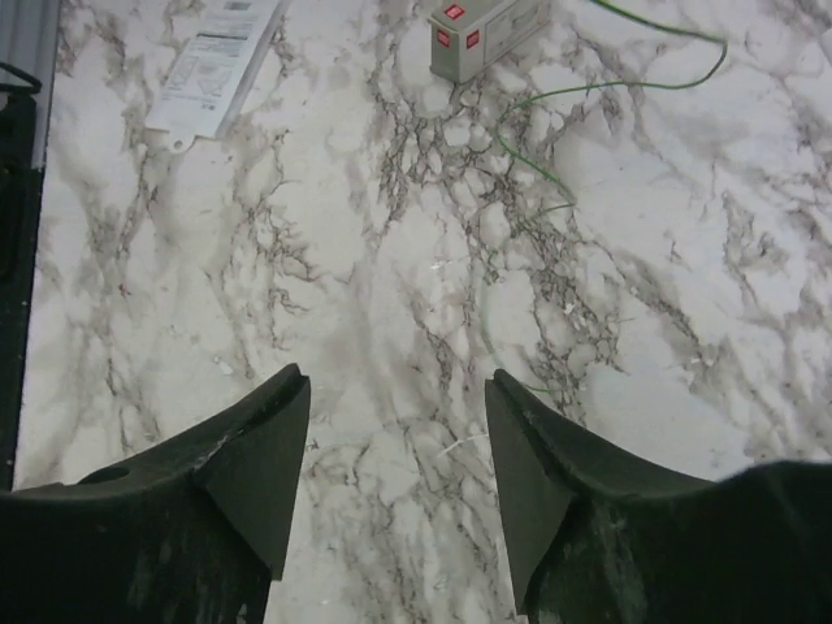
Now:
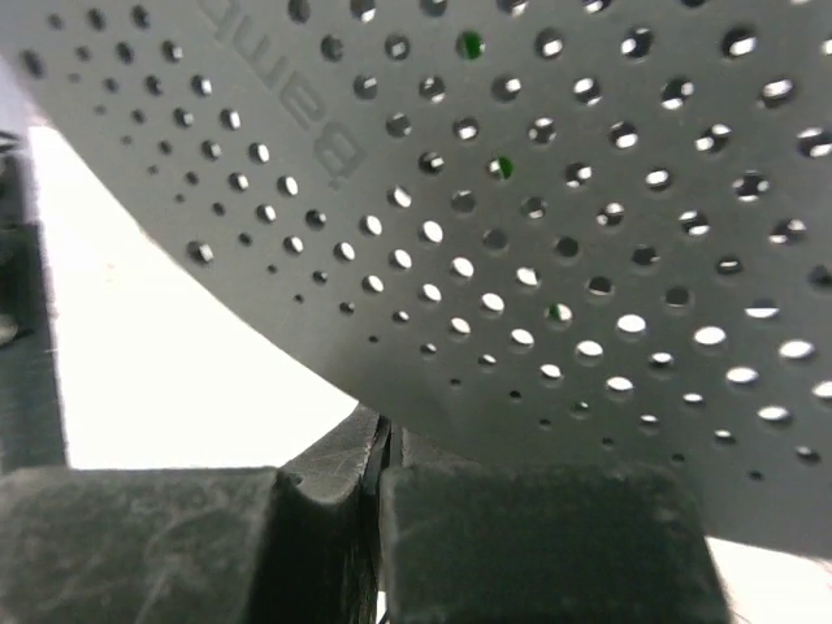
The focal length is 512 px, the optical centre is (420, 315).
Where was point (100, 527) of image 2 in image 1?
on the gripper
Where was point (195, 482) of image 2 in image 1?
on the gripper
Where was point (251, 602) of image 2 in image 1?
on the gripper
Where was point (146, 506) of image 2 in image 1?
on the gripper
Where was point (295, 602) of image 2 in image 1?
on the gripper
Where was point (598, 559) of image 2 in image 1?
on the gripper
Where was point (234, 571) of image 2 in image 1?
on the gripper
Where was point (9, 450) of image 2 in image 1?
out of view
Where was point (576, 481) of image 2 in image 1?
on the gripper
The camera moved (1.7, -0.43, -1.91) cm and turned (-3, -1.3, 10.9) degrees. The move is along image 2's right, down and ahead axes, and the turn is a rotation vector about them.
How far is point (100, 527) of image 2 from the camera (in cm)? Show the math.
Match in image 1: it moves with the camera, so can't triangulate
Estimated depth ≈ 3.2 cm
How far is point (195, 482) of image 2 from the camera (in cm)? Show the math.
Match in image 1: it moves with the camera, so can't triangulate
Estimated depth ≈ 3.4 cm
